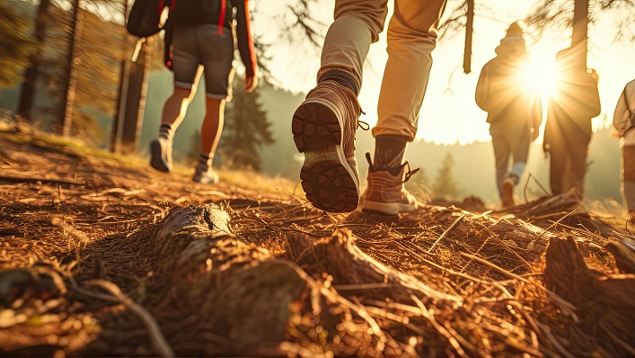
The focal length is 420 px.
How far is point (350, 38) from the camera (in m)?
1.56
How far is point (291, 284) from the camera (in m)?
0.96
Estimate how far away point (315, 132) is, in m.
1.43
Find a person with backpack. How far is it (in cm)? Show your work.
Location: (509, 111)
Endpoints: (509, 26), (509, 206)
Apparent span = 206 − 26 = 180 px
Physical span ≈ 165.8 cm
Distance from the camera = focal length × physical span / apparent span = 420 × 165.8 / 180 = 386.9 cm
